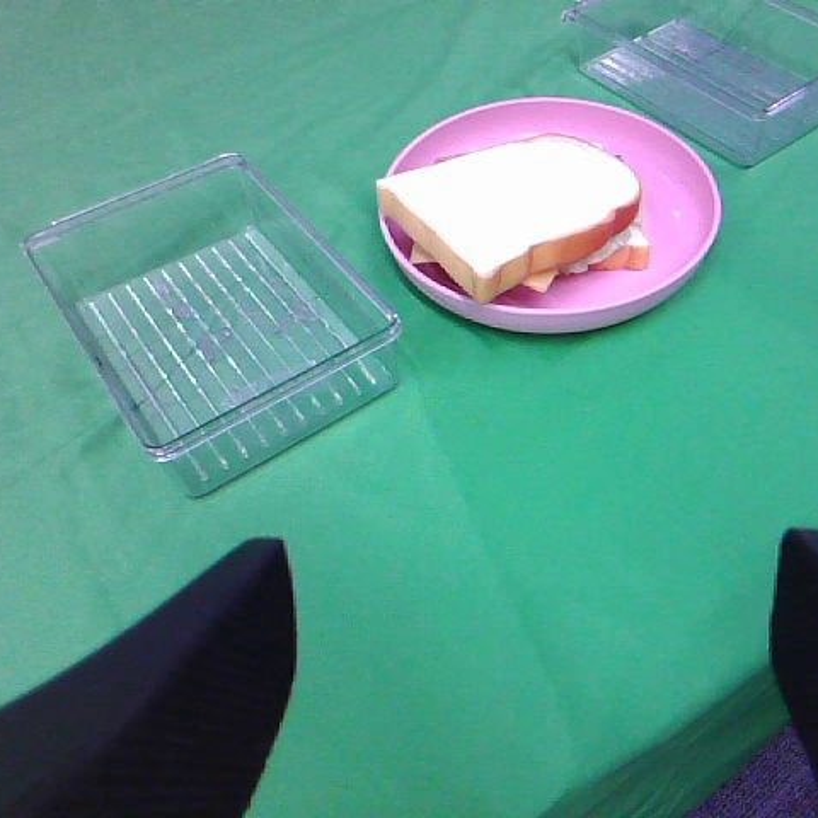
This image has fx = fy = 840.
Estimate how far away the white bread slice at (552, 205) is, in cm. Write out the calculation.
Actual size: about 13.8 cm
Endpoints: (417, 244), (638, 181)
Size in the image = sqrt((638 - 417)^2 + (244 - 181)^2) = 230 px
Distance from the camera = focal length * actual size / size in the image = 840 * 13.8 / 230 = 50.4 cm
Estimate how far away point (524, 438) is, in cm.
44.0
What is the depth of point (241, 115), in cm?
63.5
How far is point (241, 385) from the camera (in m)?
0.463
